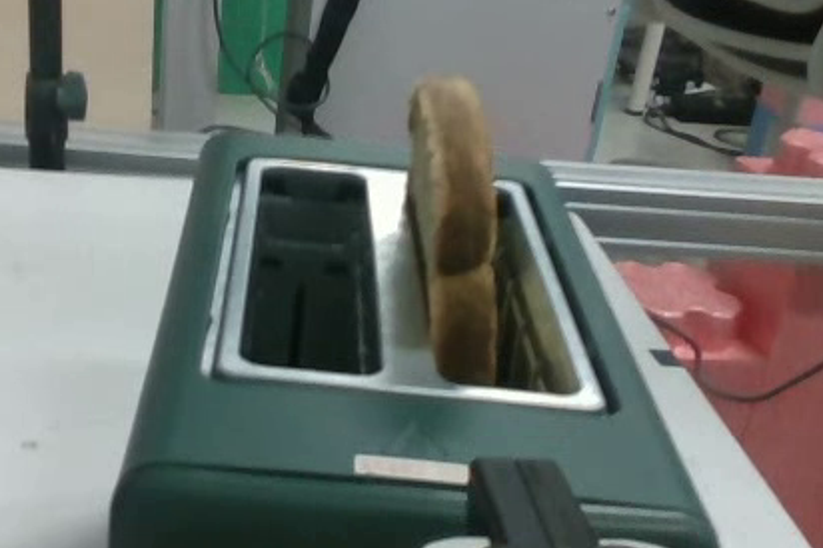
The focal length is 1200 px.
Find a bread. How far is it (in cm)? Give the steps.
Position in the image: (454, 229)
Edge pixels: (444, 79), (464, 382)
Span in pixels = sqrt((464 - 444)^2 + (382 - 79)^2) = 304 px
True span ≈ 7.5 cm
Depth = focal length * true span / span in pixels = 1200 * 7.5 / 304 = 29.6 cm
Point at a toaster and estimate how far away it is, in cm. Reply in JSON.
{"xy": [278, 511], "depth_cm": 22.6}
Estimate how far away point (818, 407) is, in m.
1.110
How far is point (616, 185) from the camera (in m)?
0.920
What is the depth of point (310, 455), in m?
0.236
